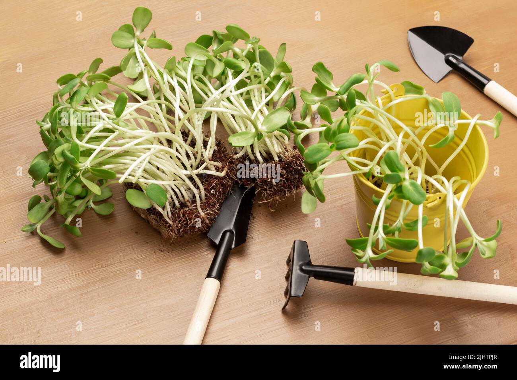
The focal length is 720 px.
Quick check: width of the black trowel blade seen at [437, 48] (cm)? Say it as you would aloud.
Five centimetres.
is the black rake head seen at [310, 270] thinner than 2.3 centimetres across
Nope.
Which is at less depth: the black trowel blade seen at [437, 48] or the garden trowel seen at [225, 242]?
The garden trowel.
